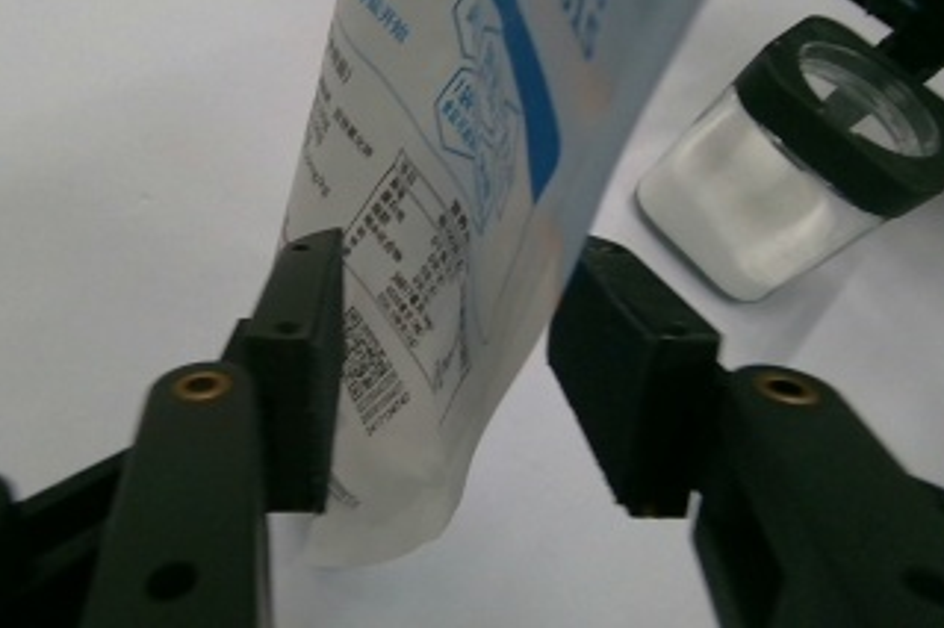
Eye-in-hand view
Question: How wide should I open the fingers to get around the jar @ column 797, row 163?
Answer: The jar @ column 797, row 163 is roughly 6.7 cm across.

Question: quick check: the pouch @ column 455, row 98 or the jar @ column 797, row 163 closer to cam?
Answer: Checking the pouch @ column 455, row 98 against the jar @ column 797, row 163, the one with less depth is the pouch.

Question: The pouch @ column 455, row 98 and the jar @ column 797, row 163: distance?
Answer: Between the pouch @ column 455, row 98 and the jar @ column 797, row 163, the distance is 19.3 cm.

